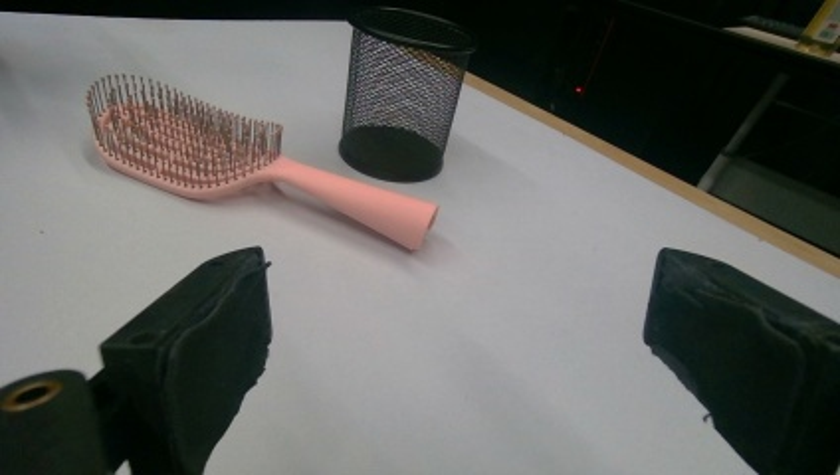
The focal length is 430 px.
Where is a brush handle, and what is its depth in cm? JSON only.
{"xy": [397, 214], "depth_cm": 24.1}
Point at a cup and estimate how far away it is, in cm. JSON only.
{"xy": [413, 48], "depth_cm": 25.8}
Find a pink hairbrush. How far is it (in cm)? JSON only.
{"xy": [197, 151], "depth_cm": 26.4}
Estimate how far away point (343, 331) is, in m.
0.201
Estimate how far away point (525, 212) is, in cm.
31.7
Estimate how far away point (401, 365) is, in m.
0.193
